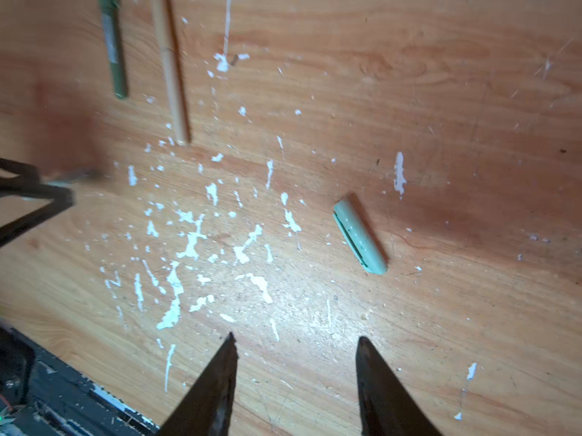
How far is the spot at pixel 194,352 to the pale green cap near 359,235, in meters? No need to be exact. 0.19
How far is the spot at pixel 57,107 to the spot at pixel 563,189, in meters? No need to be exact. 0.47
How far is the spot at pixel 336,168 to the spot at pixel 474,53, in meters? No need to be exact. 0.11
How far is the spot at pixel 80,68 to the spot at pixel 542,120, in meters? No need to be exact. 0.42
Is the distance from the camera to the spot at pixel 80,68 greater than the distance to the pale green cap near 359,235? Yes
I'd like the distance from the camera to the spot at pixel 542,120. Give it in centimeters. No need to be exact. 15
